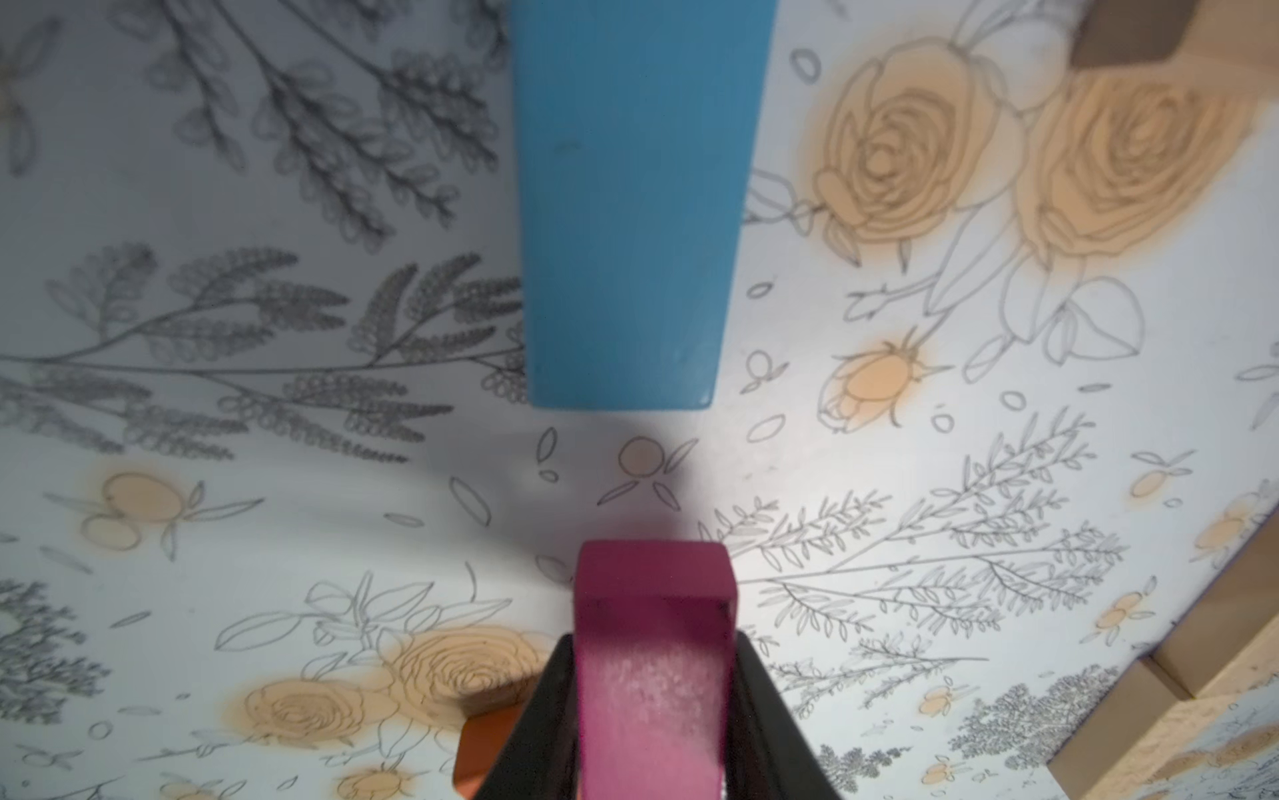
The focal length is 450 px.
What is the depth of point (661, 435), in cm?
8.8
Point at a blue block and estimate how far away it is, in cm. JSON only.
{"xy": [637, 76], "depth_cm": 4.9}
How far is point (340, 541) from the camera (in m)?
0.09
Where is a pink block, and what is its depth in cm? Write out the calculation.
Location: (655, 593)
Edges: (576, 670), (731, 670)
Span in the image = 731 − 576 = 155 px
Actual span ≈ 2.7 cm
Distance from the camera = focal length × actual span / span in the image = 450 × 2.7 / 155 = 7.8 cm
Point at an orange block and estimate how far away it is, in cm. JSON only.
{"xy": [486, 731], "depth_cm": 12.0}
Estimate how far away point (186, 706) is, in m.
0.11
